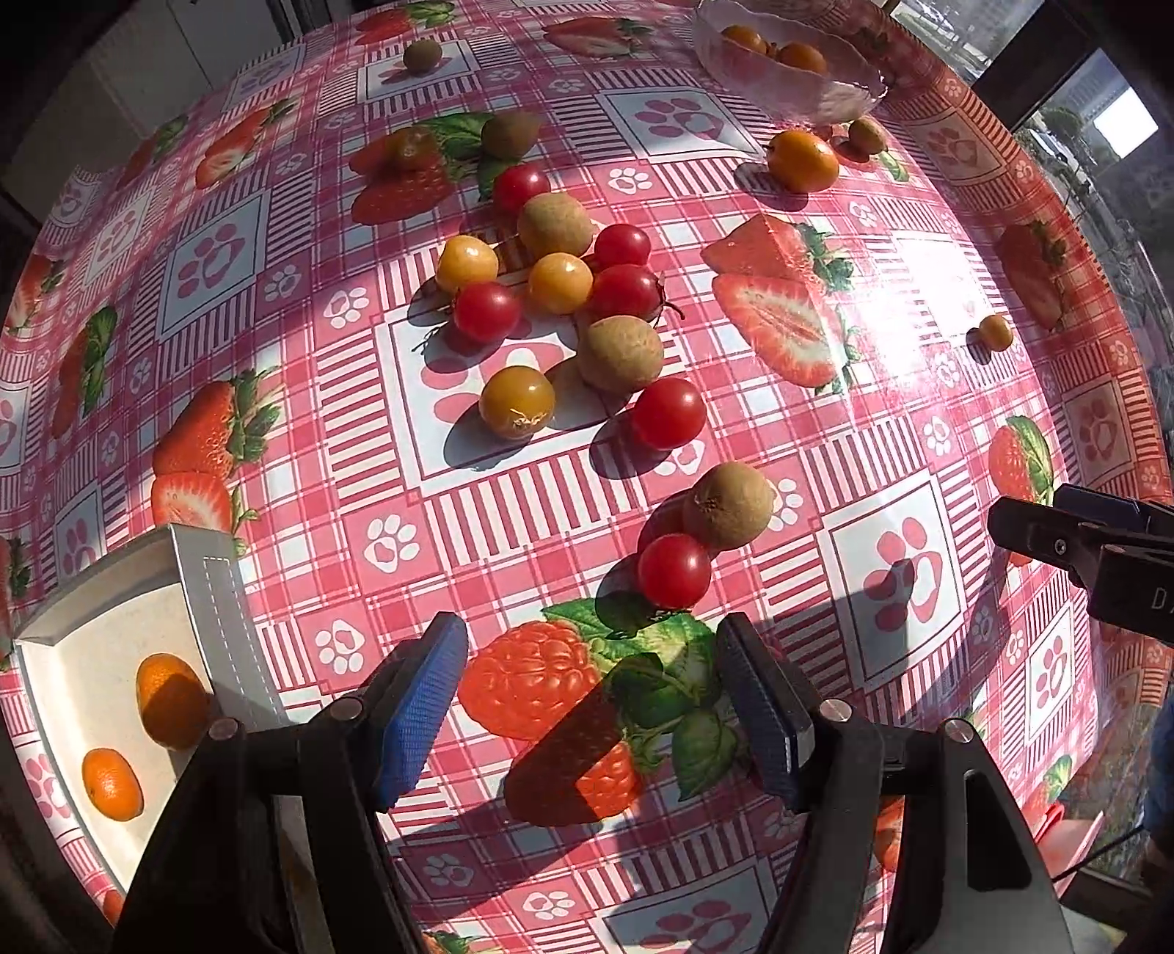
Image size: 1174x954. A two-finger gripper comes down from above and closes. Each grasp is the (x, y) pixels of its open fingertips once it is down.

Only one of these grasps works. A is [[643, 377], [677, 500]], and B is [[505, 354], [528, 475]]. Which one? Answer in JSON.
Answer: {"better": "B", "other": "misses"}

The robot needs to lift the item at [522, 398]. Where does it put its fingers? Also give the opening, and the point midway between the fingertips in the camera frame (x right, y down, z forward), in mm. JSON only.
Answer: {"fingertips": [[486, 505], [551, 329]], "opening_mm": 63, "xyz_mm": [-23, -28, 143]}

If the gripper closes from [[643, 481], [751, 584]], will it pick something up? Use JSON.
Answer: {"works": true}

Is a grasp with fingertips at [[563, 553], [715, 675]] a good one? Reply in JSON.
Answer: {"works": false, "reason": "slips"}

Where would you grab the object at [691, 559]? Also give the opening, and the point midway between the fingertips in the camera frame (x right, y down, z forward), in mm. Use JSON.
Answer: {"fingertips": [[642, 493], [751, 582]], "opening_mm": 46, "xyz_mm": [34, 12, 141]}

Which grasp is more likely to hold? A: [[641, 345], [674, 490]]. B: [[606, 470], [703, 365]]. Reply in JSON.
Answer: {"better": "B", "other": "finger_hits_object"}

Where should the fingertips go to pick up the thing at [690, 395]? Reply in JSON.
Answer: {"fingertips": [[592, 429], [679, 348]]}

